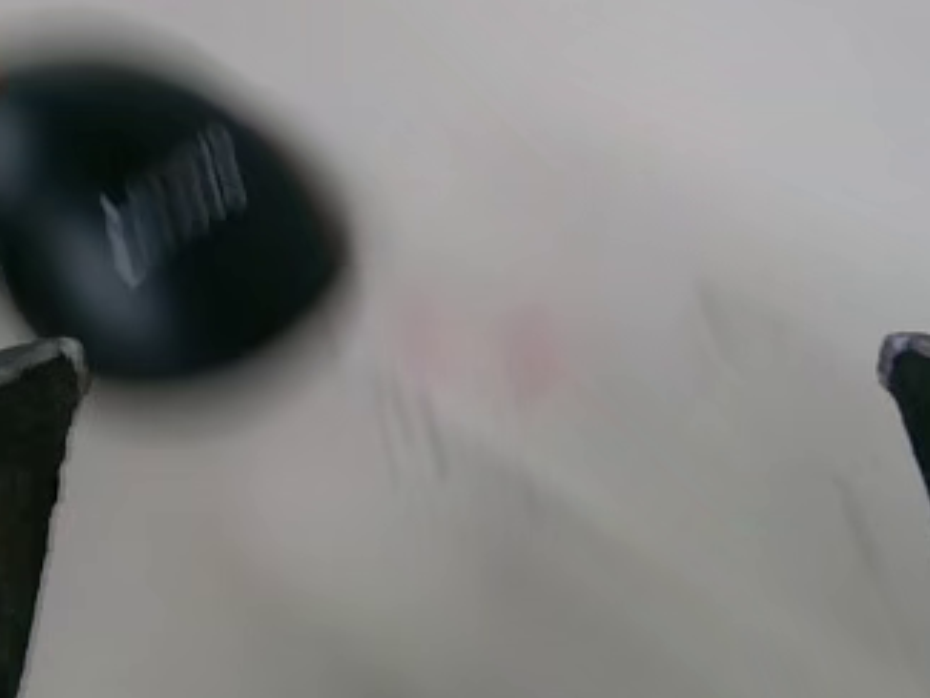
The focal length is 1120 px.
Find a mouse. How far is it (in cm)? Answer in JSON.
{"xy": [150, 227], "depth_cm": 19.1}
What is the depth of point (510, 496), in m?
0.17
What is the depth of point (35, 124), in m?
0.21
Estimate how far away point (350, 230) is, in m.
0.21
